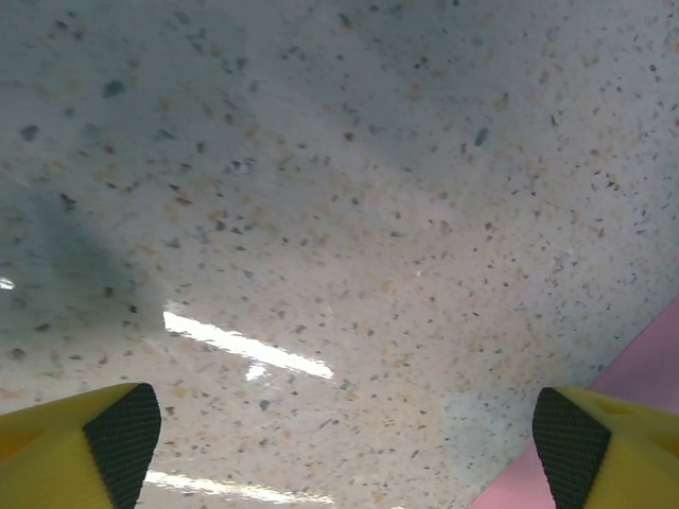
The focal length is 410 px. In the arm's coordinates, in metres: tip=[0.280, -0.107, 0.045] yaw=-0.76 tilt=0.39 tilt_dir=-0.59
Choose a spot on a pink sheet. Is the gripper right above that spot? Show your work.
Pink sheet: pixel (642, 375)
Where the gripper would land: (300, 324)
Error right in the image ≈ 0.171 m
Error up in the image ≈ -0.068 m
Image right, in the arm's axes = (cos(yaw), sin(yaw)) = (cos(-0.76), sin(-0.76)) = (0.725, -0.689)
Image up, in the arm's axes = (-sin(yaw), cos(yaw)) = (0.689, 0.725)
Move = error right × image right + error up × image up = 0.171 × (0.725, -0.689) + (-0.068) × (0.689, 0.725) = (0.077, -0.167) m
Target = tip + move = (0.280, -0.107) + (0.077, -0.167) = (0.357, -0.274) m
Distance to move = √(0.077² + (-0.167)²) = 0.184 m
Lined up (within 0.02 m)? 0.184 ≥ 0.02, so no
